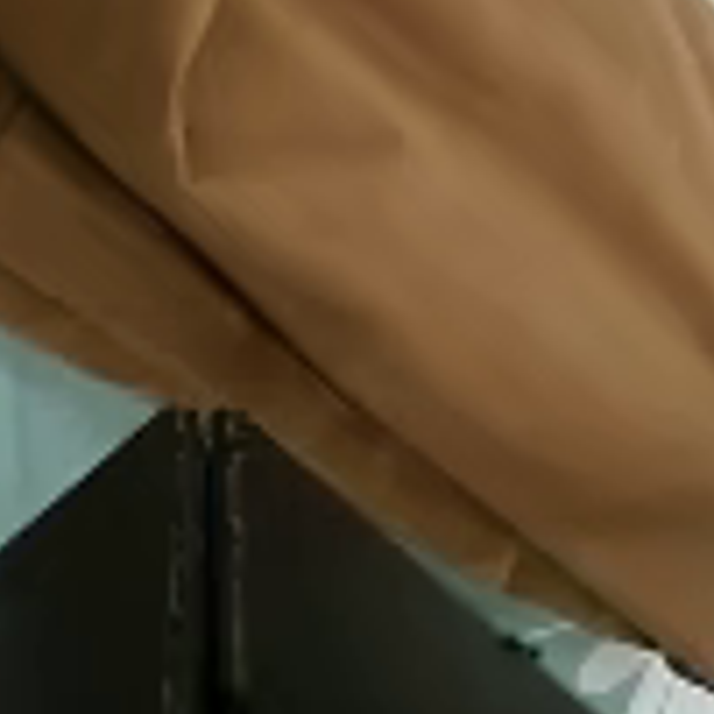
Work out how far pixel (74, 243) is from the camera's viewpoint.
That's 13.1 in.
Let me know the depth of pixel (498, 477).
15.4 in, roughly.
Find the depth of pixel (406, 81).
The depth is 14.3 in.
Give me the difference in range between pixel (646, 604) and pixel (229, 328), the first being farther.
Depth difference is 2.8 in.
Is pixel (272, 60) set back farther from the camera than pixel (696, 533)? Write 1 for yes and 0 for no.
0
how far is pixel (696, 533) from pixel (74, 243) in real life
My estimate is 7.3 in.
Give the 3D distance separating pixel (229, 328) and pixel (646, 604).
I get 5.4 in.
